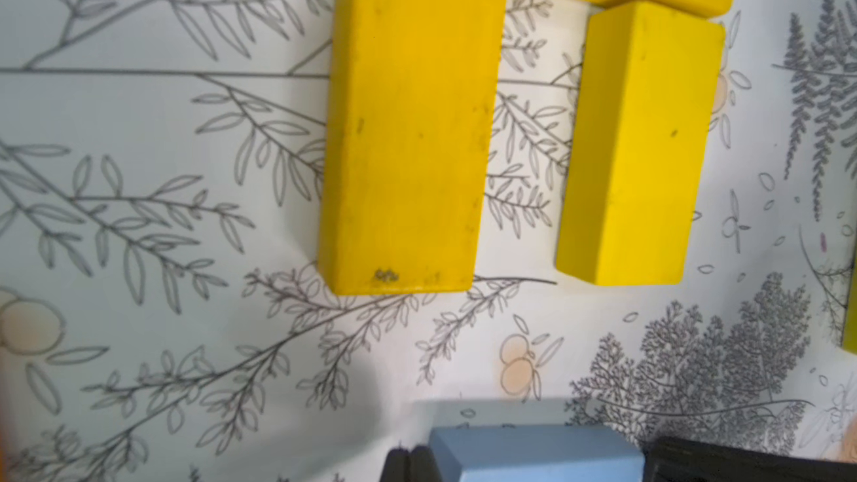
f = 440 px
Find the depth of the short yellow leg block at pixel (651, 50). 98 mm.
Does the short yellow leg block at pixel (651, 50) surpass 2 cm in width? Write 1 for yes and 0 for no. 1
